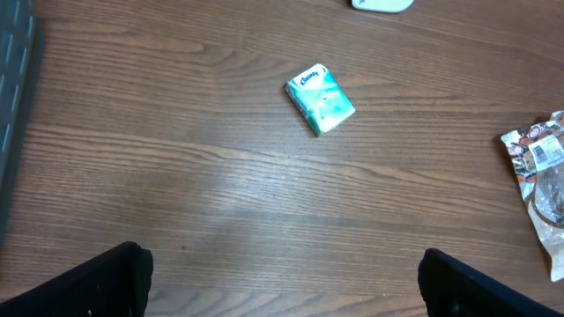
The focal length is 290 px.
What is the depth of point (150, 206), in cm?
30.9
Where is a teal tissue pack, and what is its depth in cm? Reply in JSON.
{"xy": [323, 105], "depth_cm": 33.7}
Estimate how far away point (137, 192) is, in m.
0.31
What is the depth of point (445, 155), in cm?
40.0
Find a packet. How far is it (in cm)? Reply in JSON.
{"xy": [535, 142], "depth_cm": 39.8}
